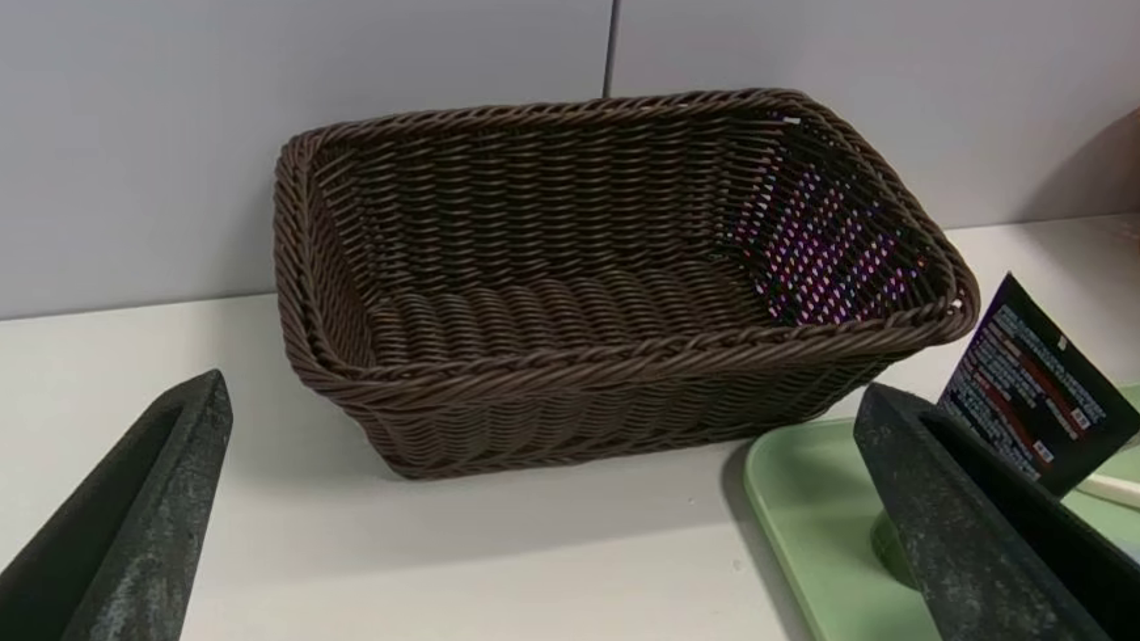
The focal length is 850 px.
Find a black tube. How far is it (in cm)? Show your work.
Pixel: (1034, 391)
Edges: (973, 337), (1095, 470)
Apparent size = √((1095 − 973)² + (470 − 337)²) = 180 px
Physical size ≈ 6.6 cm
Depth = focal length × physical size / apparent size = 850 × 6.6 / 180 = 31.2 cm
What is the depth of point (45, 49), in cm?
39.5
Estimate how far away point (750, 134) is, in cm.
46.8
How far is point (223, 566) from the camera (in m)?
0.382
